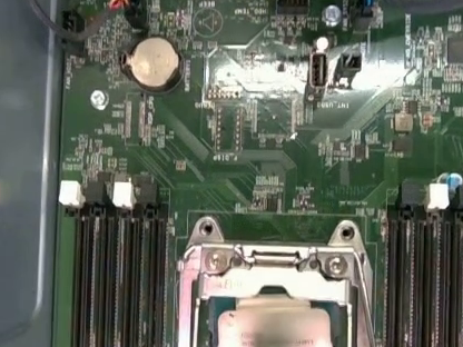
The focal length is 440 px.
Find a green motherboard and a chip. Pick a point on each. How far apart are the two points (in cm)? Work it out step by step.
Green motherboard: pixel (306, 116), depth ≈ 17.8 cm
Chip: pixel (460, 46), depth ≈ 17.5 cm
Gap across the image ≈ 6.7 cm
Depth gap = 17.8 - 17.5 = 0.3 cm
Distance = √(gap across the image² + depth gap²) = √(6.7² + 0.3²) = 6.7 cm
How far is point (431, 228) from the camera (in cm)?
16.8
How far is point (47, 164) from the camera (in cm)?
17.6
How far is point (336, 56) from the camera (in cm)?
17.7
